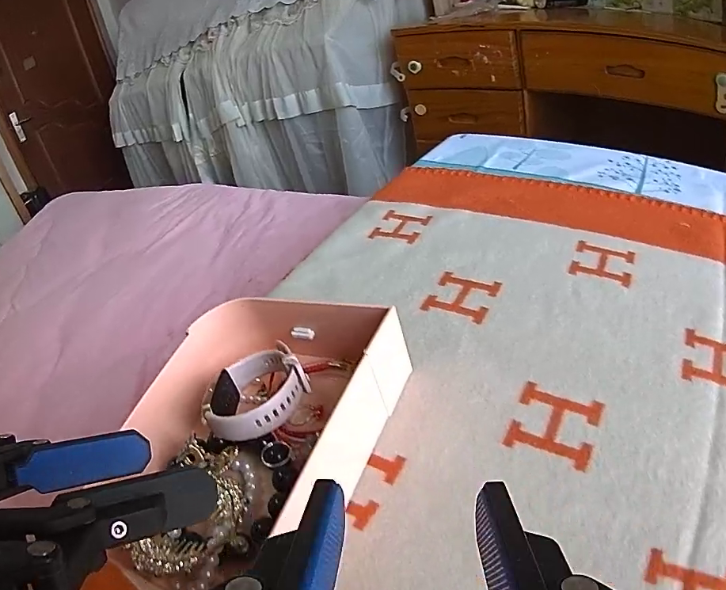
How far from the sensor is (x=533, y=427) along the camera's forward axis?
0.230 meters

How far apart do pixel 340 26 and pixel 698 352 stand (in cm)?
127.2

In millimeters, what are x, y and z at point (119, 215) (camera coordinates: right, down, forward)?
(-620, -222, 1120)

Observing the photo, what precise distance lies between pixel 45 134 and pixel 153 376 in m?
2.904

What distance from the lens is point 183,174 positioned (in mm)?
1918

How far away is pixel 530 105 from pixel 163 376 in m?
1.102

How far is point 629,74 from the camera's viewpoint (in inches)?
34.43

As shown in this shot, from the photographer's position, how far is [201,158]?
1.767 m

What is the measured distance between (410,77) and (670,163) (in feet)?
3.052

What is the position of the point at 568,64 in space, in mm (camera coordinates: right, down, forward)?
(445, -548, 954)

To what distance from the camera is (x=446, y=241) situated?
384mm

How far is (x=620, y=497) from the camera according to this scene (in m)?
0.185

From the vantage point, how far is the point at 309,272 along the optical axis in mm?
401

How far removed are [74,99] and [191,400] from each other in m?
3.242

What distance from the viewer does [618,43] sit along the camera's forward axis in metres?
0.848

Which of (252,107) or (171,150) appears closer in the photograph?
(252,107)

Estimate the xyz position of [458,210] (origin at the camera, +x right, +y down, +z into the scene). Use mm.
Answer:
(83, -77, 422)

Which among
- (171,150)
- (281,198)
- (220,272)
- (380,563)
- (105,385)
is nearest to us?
(380,563)

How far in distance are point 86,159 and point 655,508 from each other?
3426 millimetres

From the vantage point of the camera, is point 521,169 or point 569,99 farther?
point 569,99

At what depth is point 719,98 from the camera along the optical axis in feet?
2.503

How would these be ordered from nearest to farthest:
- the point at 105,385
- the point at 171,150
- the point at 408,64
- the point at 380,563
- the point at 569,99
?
the point at 380,563 < the point at 105,385 < the point at 569,99 < the point at 408,64 < the point at 171,150

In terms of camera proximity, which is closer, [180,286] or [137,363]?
[137,363]
